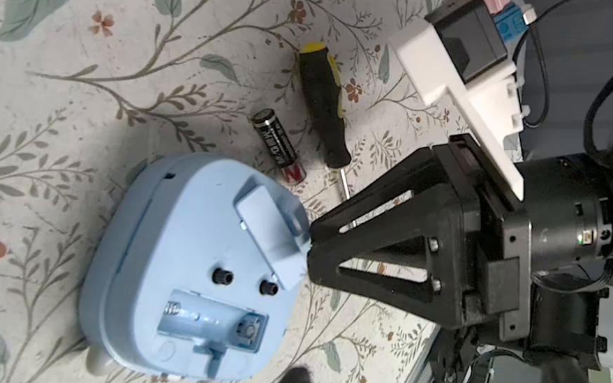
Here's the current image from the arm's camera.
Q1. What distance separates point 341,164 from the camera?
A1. 32.9 centimetres from the camera.

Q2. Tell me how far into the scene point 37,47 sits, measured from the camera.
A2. It's about 21.1 centimetres away.

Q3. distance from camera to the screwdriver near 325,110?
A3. I'd estimate 30.8 centimetres.

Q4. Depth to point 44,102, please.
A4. The camera is 21.4 centimetres from point 44,102.

